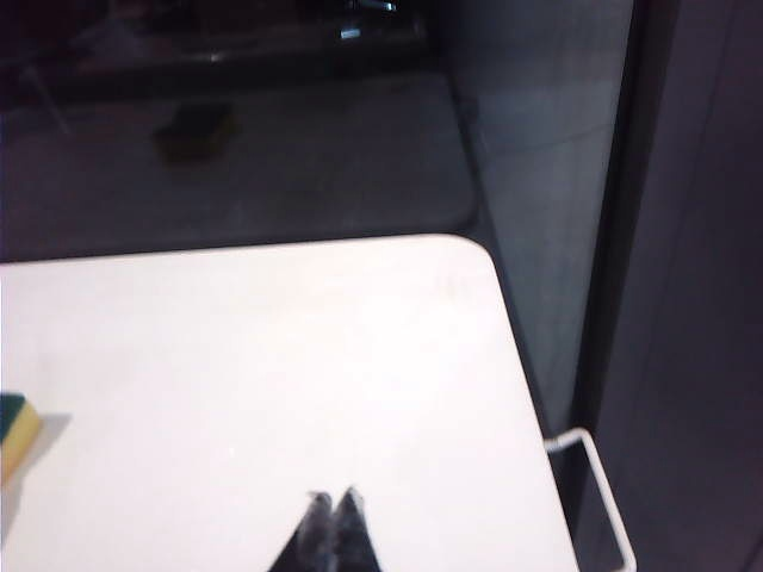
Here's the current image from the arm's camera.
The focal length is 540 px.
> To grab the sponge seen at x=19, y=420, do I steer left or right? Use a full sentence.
Relative to the end effector, the sponge seen at x=19, y=420 falls on the left.
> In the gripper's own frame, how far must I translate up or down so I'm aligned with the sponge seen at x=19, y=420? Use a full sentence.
For the arm to point straight at the sponge seen at x=19, y=420, its up/down shift in the gripper's frame is 14.9 cm down.
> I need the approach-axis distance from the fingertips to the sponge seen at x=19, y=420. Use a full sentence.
The sponge seen at x=19, y=420 lies ahead of the gripper tips, along the gripper axis, by 16.0 cm.
